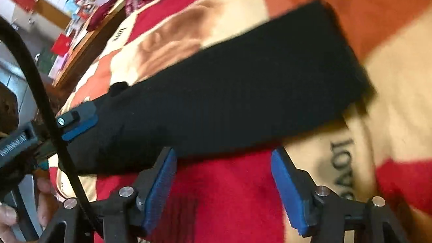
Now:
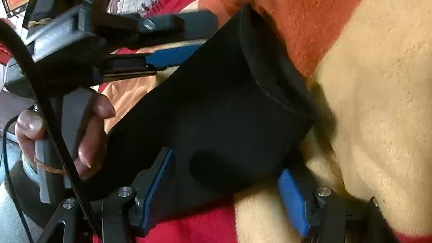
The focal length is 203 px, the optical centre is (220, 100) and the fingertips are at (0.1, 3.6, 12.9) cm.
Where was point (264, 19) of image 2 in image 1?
[330, 13]
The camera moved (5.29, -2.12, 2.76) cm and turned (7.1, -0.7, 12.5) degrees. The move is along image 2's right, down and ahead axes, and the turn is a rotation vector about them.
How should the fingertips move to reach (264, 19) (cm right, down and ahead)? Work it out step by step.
Match in image 1: (330, 13)
Lens distortion: too large to triangulate
Depth by eye ≈ 12.4 cm
Right of the camera ≈ 2.9 cm
Down from the camera ≈ -5.3 cm
Offset = (right, down, depth) − fingertips = (2.9, -5.3, 12.4) − (0.1, 3.6, 12.9) = (2.8, -8.9, -0.5) cm
Is that point where the fingertips would close? no
